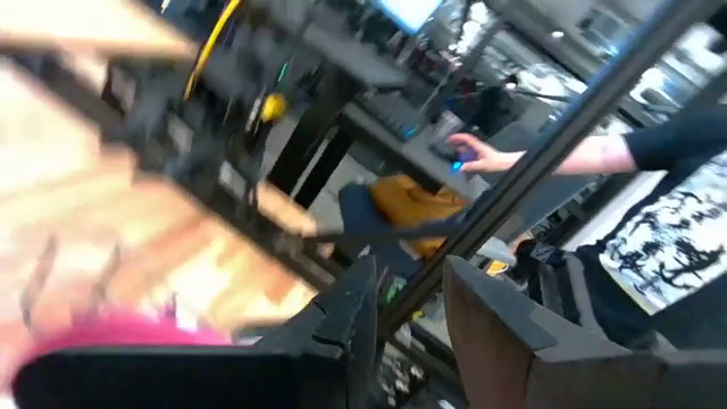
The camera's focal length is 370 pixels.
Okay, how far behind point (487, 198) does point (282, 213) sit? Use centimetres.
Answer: about 21.4 centimetres
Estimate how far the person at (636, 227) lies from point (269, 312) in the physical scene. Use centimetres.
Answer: about 65.2 centimetres
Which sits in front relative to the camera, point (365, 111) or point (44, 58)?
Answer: point (44, 58)
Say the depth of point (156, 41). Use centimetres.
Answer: about 102.8 centimetres
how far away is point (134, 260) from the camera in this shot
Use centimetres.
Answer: about 44.6 centimetres
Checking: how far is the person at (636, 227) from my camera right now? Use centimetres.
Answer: about 66.1 centimetres
